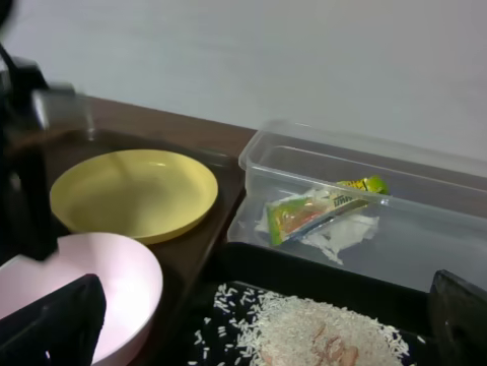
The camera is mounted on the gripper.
1. Does the white bowl at pixel (111,255) sit on the left-hand side of the gripper in this picture? Return a boolean.
True
2. Does the pale yellow plate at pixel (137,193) sit on the left-hand side of the gripper in this picture? Return a boolean.
True
